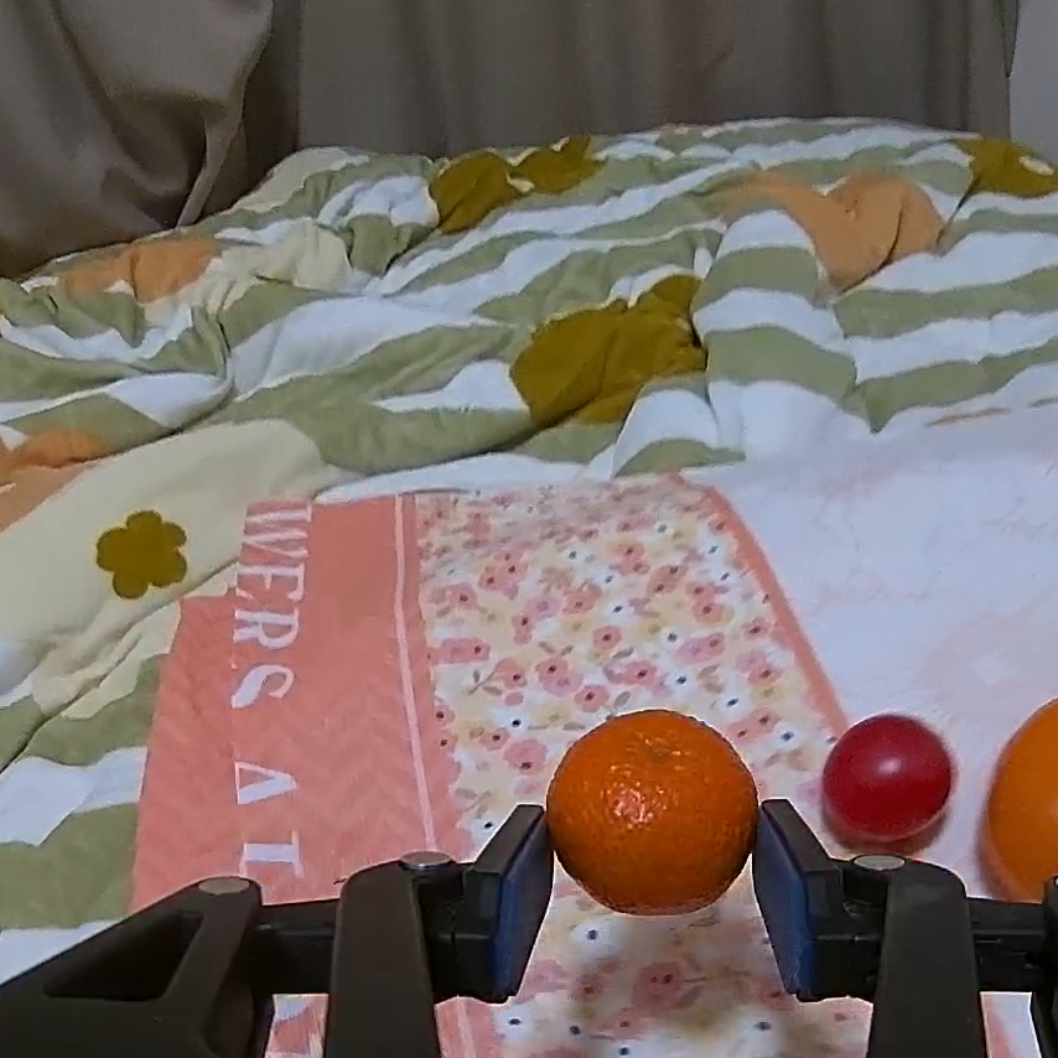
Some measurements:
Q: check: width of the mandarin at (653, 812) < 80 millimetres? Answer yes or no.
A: yes
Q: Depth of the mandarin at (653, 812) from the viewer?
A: around 5.3 inches
